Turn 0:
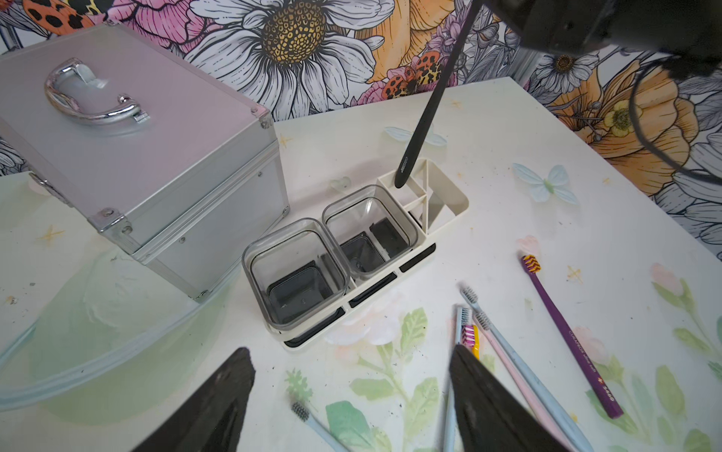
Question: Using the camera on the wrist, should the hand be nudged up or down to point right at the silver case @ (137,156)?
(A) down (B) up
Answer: B

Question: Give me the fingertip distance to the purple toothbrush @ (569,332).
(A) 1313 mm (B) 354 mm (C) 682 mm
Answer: B

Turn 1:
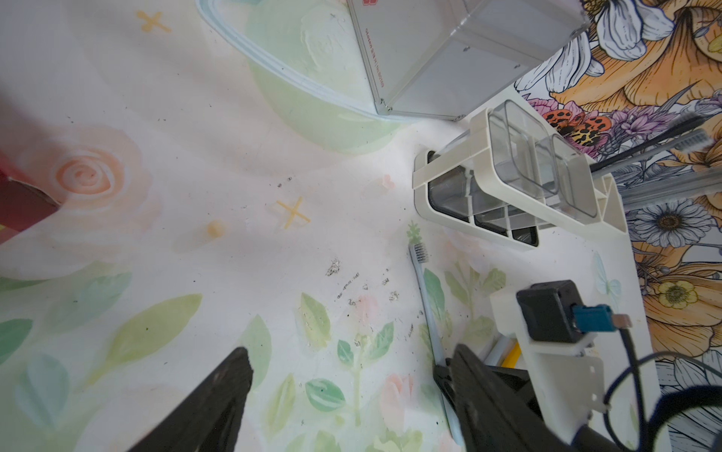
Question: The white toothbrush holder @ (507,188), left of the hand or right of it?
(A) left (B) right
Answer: B

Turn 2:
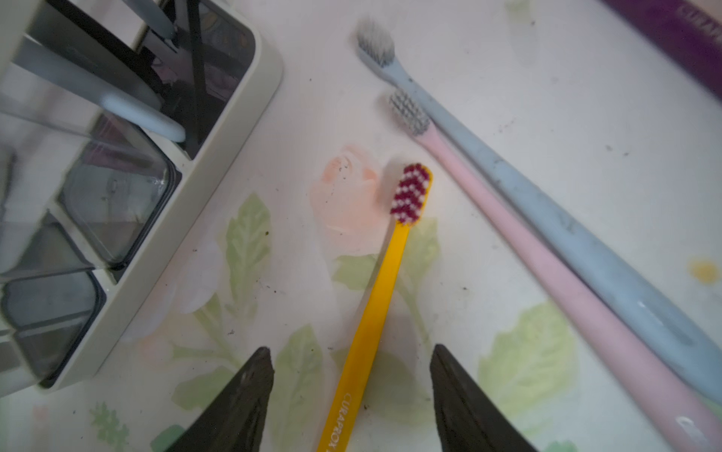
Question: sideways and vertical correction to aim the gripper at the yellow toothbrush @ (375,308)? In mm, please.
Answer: 10 mm to the right and 4 mm up

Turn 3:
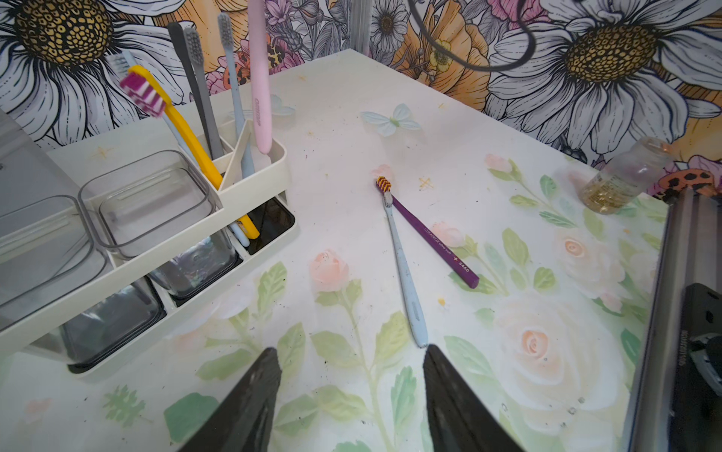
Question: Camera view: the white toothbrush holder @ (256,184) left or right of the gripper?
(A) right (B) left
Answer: B

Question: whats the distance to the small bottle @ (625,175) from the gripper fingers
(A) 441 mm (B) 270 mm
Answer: A

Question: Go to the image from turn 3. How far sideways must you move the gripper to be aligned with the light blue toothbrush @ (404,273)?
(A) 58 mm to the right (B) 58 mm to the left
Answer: A

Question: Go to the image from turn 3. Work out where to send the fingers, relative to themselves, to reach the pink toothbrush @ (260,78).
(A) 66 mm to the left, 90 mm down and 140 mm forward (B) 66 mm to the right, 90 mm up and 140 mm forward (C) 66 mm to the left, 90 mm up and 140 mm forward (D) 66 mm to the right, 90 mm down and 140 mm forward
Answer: C

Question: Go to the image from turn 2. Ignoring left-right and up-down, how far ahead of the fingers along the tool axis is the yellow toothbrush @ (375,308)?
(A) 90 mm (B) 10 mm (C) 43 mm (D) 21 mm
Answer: D

